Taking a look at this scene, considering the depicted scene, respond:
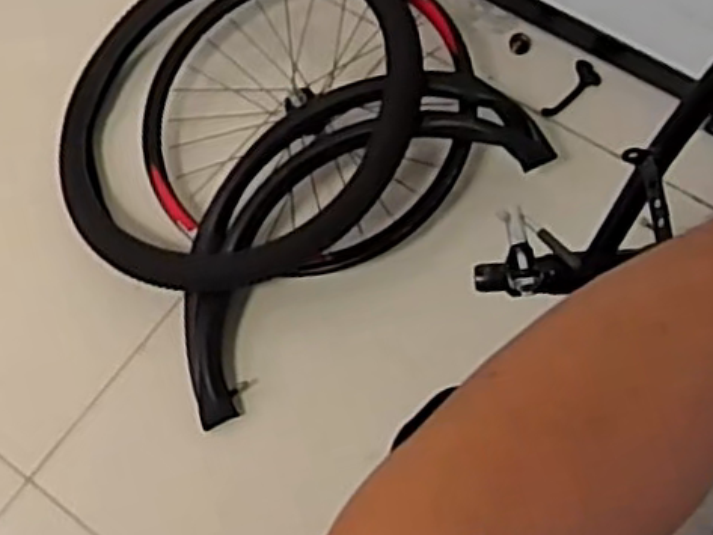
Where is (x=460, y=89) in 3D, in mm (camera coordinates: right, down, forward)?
(135, -231, 1214)

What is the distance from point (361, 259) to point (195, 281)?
0.22 m

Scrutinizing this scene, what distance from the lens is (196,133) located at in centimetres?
137.6

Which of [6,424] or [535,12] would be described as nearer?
[6,424]

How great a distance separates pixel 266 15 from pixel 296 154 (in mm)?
239

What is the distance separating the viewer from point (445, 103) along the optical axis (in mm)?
1257

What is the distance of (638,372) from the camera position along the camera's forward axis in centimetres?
29.6

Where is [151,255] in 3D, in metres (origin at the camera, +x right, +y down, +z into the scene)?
(-0.268, -0.015, 1.252)

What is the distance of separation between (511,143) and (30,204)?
2.209 ft

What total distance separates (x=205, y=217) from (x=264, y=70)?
9.81 inches

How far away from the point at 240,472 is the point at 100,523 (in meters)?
0.18

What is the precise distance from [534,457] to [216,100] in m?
1.17

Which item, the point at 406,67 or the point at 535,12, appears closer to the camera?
the point at 406,67

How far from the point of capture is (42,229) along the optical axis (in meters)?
1.32

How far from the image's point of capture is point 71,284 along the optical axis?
127.7cm

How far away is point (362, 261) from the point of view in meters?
1.20

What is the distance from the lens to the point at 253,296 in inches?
48.24

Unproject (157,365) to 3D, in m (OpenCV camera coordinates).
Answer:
(-0.255, 0.126, 1.221)

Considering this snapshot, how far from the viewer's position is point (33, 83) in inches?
57.30

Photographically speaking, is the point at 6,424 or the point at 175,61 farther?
the point at 175,61

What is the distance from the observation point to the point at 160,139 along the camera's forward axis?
1336 mm
